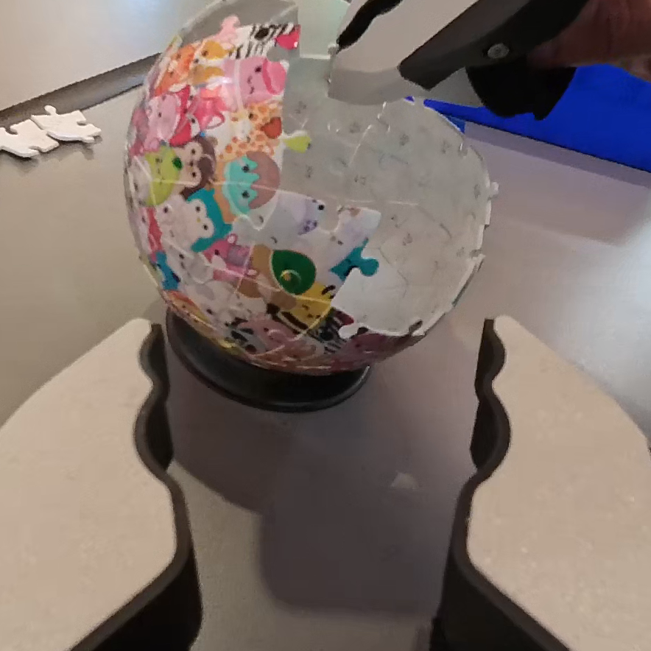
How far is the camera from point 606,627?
0.062m

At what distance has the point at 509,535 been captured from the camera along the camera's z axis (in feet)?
0.240

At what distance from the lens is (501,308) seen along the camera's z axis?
1.060 ft

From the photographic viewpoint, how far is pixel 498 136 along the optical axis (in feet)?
1.676

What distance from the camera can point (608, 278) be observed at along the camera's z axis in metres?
0.382

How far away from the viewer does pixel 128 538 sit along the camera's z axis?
0.239ft

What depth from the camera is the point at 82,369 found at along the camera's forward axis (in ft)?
0.346
